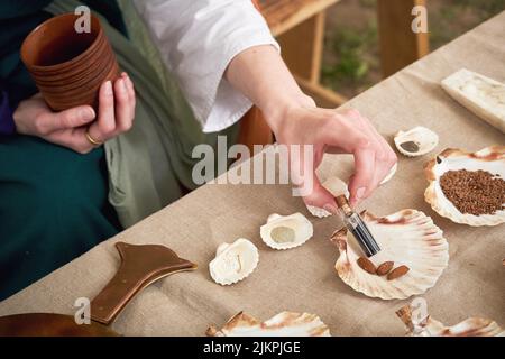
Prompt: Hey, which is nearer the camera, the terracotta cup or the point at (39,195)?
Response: terracotta cup

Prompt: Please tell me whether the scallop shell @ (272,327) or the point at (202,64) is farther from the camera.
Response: point at (202,64)

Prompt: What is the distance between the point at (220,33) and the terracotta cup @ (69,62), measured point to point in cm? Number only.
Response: 22.2

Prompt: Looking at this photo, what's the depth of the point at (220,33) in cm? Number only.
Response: 106.9

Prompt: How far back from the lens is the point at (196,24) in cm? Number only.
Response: 109.6

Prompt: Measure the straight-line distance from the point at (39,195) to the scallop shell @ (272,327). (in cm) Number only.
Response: 41.8

